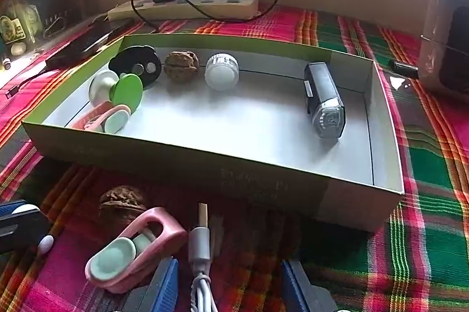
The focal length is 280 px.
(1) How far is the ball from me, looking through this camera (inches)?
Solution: approximately 5.2 inches
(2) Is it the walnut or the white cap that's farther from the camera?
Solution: the white cap
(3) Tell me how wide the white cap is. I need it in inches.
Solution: approximately 1.1 inches
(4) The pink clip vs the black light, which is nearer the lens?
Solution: the pink clip
